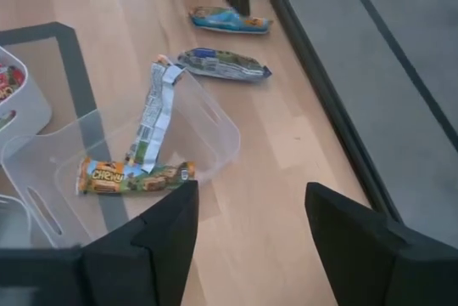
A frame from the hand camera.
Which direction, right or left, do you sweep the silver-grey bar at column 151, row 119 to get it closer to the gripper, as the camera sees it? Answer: right
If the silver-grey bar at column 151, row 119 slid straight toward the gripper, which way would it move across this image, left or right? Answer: right
